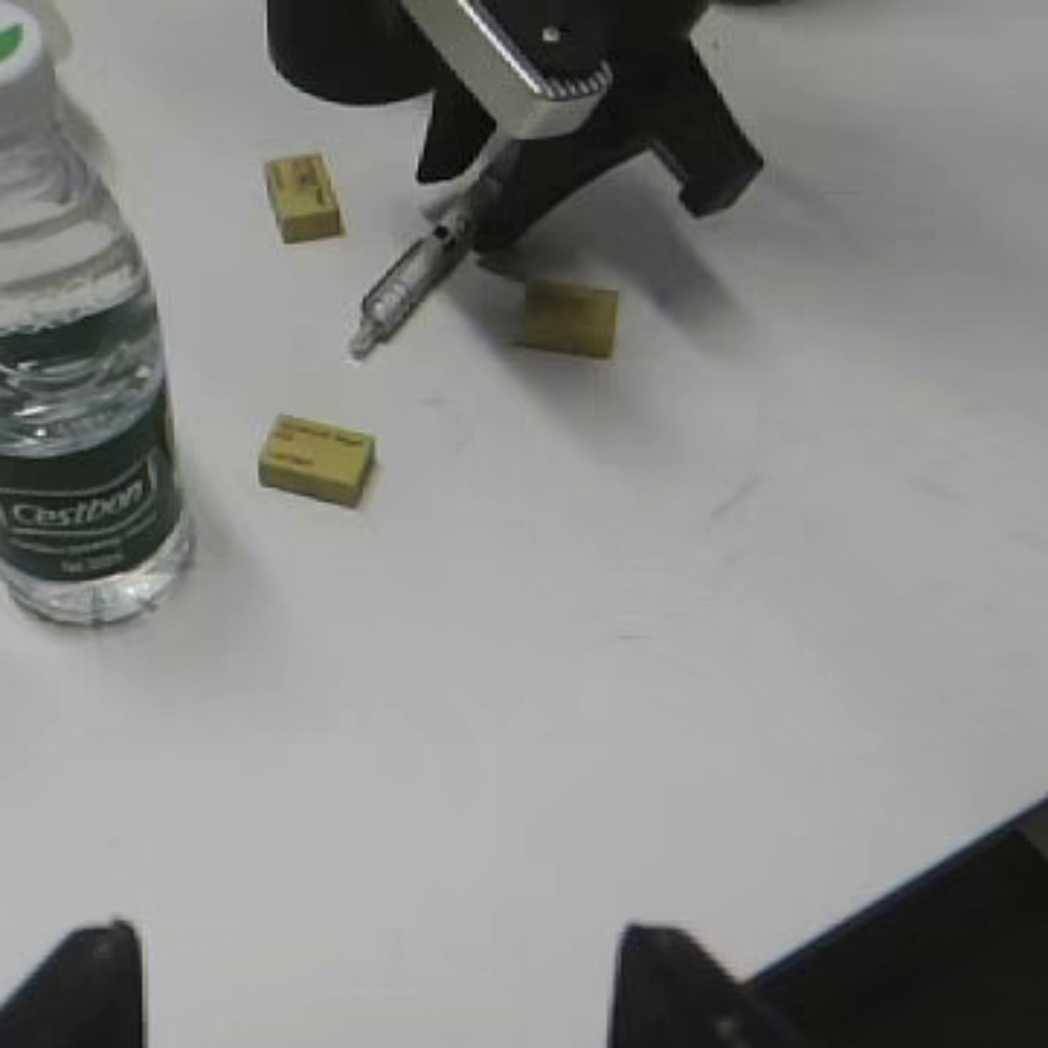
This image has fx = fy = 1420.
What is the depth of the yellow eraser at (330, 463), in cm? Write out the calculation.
Physical span ≈ 3.3 cm
Edge pixels: (266, 447), (367, 473)
Span in pixels = sqrt((367 - 266)^2 + (473 - 447)^2) = 104 px
Distance from the camera = focal length * physical span / span in pixels = 1420 * 3.3 / 104 = 45.1 cm
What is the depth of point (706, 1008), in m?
0.100
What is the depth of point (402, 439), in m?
0.454
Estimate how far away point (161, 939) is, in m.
0.361
